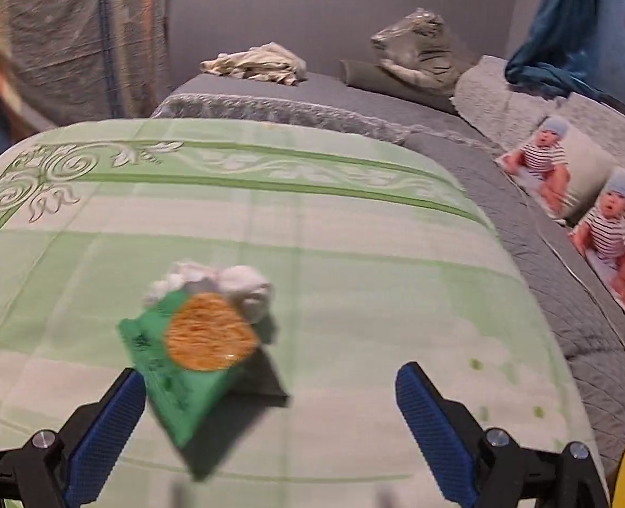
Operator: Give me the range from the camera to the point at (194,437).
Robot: Roughly 5.6 in from the viewpoint.
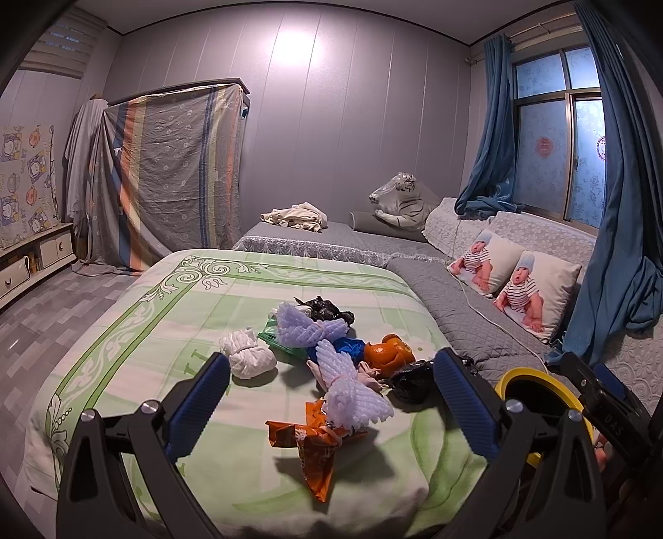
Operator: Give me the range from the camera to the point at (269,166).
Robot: Roughly 86.8 in from the viewpoint.
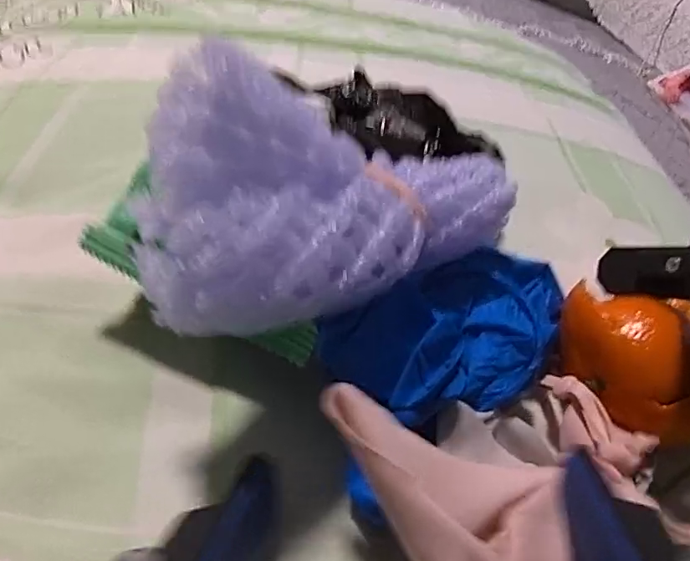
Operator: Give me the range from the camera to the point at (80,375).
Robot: Roughly 5.6 in from the viewpoint.
